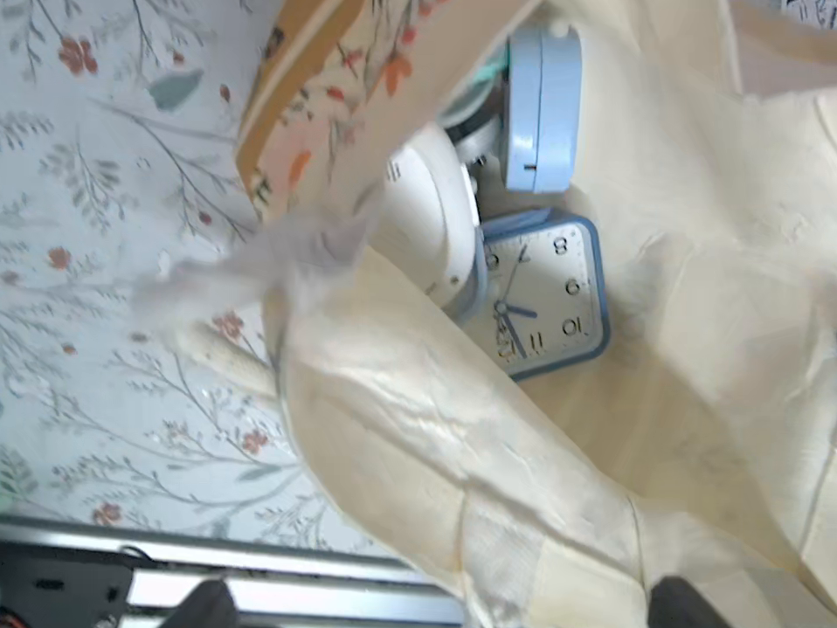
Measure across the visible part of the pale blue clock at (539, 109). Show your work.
Physical size ≈ 4.0 cm
Edge pixels: (506, 107), (579, 112)
Apparent size = √((579 − 506)² + (112 − 107)²) = 73 px
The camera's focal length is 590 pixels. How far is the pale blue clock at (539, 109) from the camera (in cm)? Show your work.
Depth = focal length × physical size ÷ apparent size = 590 × 4.0 ÷ 73 = 32.3 cm
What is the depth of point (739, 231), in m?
0.348
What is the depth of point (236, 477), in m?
0.389
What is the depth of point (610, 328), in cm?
41.9
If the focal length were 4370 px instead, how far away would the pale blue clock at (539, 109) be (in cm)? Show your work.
Depth = focal length × physical size ÷ apparent size = 4370 × 4.0 ÷ 73 = 239.5 cm
